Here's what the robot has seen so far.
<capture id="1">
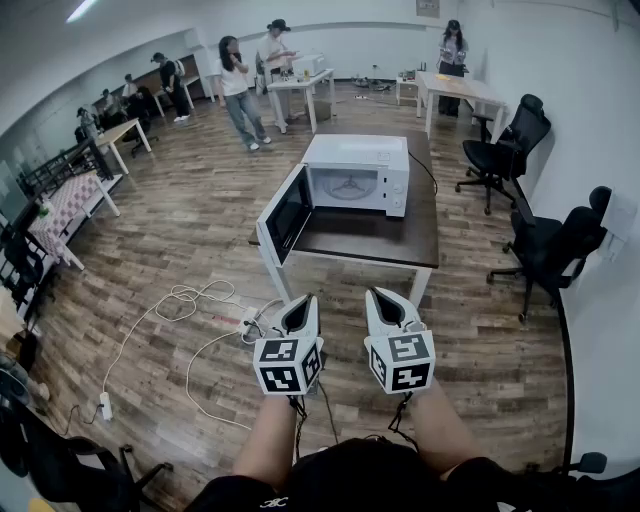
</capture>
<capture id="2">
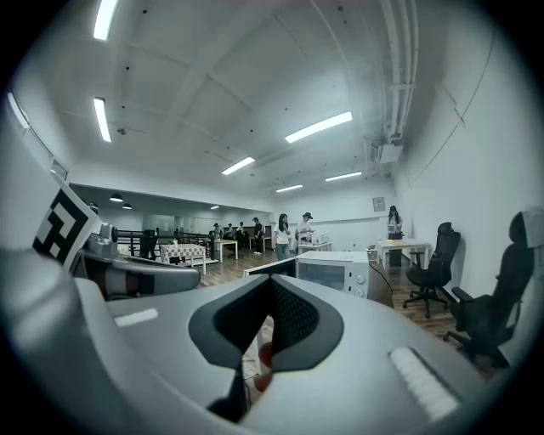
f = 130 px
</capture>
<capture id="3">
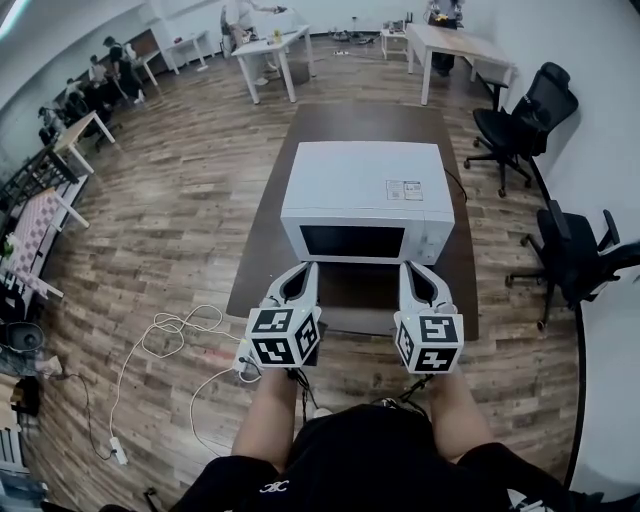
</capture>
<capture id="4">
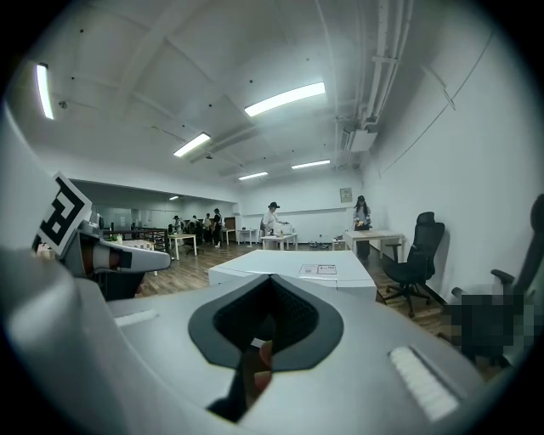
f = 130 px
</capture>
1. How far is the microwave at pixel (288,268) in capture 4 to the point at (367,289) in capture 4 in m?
0.21 m
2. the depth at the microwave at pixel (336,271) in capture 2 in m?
0.80 m
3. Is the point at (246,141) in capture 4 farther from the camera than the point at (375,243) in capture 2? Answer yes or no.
No
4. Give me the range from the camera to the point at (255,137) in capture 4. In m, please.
3.17 m
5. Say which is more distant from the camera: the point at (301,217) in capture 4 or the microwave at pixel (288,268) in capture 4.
The point at (301,217) in capture 4
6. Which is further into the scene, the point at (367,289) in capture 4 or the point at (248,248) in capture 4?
The point at (248,248) in capture 4
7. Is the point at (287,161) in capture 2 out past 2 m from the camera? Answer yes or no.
Yes
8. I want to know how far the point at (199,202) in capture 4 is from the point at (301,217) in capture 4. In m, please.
4.75 m
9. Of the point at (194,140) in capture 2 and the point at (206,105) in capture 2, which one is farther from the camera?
The point at (194,140) in capture 2
